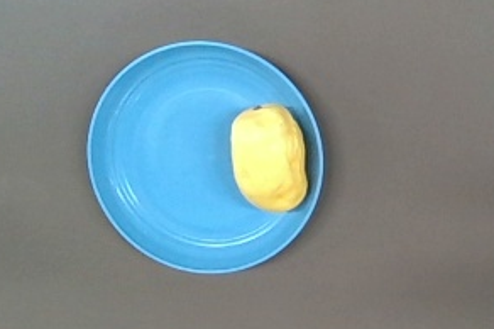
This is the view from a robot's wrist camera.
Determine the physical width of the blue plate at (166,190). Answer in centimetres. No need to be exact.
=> 20 cm
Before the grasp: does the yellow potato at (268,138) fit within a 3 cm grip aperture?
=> nope
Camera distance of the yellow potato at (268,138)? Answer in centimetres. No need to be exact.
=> 52 cm
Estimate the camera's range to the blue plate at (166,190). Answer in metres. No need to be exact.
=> 0.57 m
